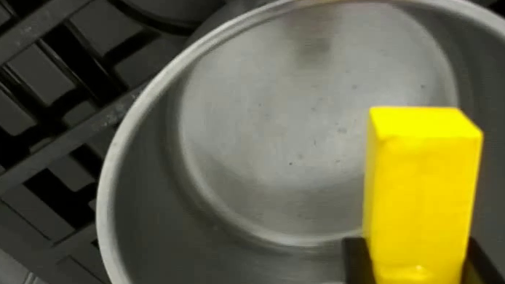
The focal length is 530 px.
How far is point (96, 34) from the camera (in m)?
0.28
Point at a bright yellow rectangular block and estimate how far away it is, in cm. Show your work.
Pixel: (425, 140)
Edges: (364, 236), (466, 245)
Apparent size = sqrt((466 - 364)^2 + (245 - 236)^2) = 102 px
Physical size: about 3.0 cm
Depth = focal length * physical size / apparent size = 530 * 3.0 / 102 = 15.6 cm
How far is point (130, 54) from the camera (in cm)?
28.4
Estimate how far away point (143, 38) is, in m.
0.28
